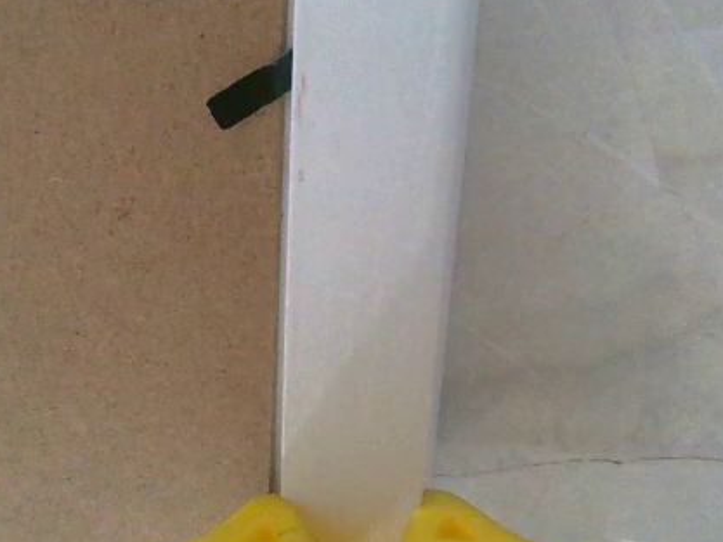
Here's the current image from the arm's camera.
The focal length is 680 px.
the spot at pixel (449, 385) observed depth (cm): 10.6
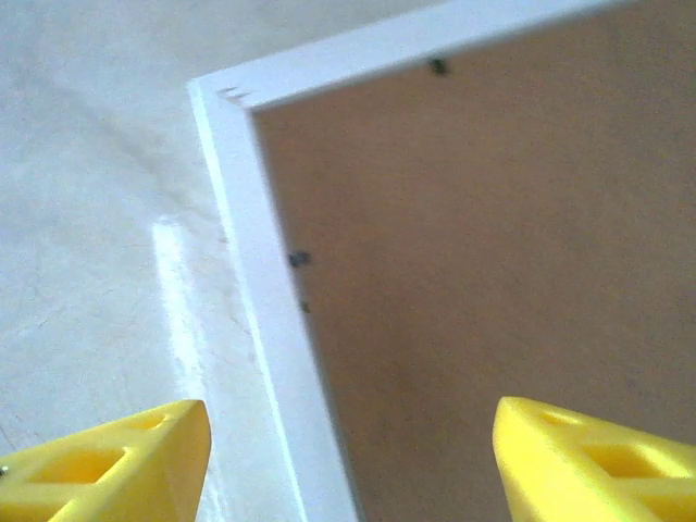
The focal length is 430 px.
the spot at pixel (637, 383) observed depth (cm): 16.5
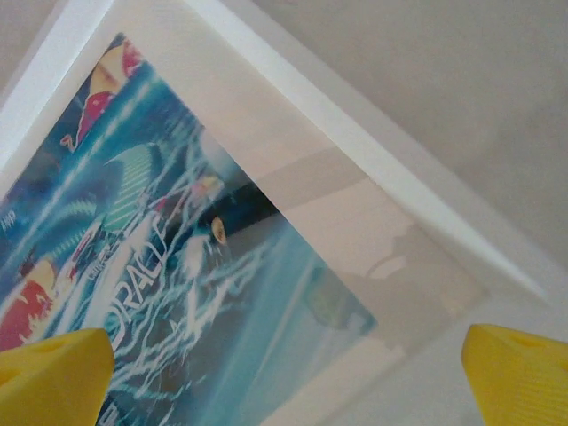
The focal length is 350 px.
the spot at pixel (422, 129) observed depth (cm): 16.8
